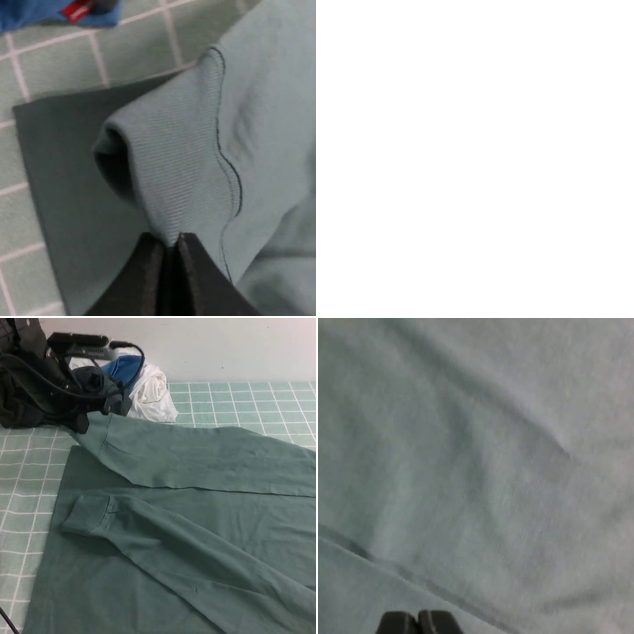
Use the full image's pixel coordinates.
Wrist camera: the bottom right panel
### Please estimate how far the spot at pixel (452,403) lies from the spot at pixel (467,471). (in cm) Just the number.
3.2

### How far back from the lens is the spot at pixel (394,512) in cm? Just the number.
25.8

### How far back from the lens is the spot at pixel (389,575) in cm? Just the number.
25.1

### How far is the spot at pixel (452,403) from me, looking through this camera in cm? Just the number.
27.4

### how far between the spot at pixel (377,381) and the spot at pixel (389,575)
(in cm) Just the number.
8.6

